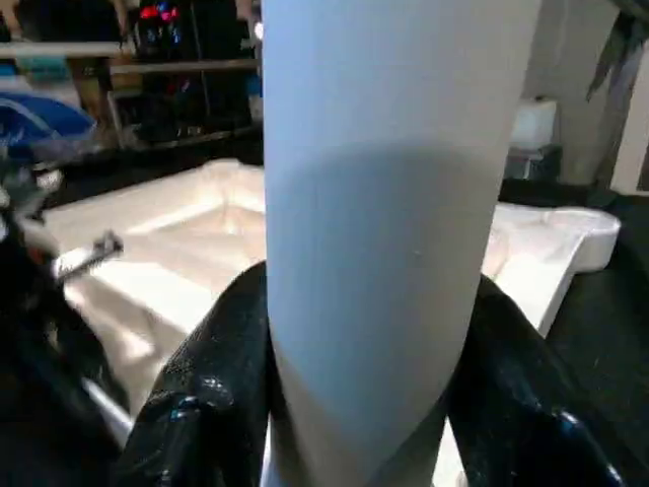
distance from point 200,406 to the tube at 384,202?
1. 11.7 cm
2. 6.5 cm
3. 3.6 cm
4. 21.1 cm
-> 3. 3.6 cm
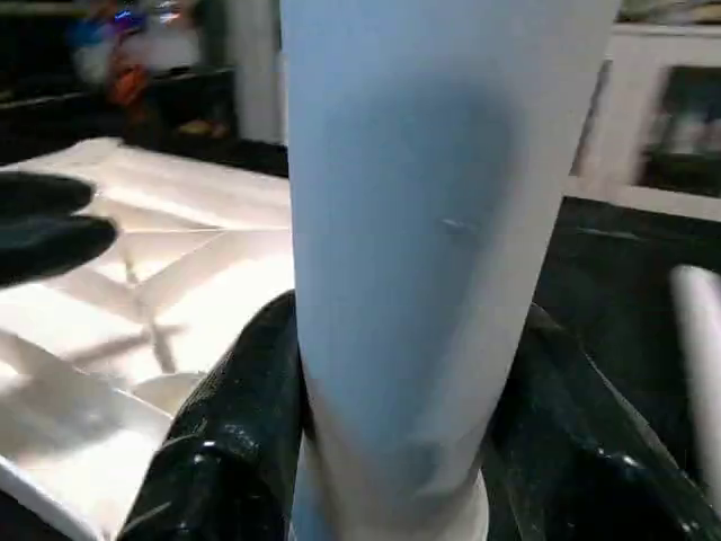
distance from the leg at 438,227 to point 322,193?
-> 1.5 cm
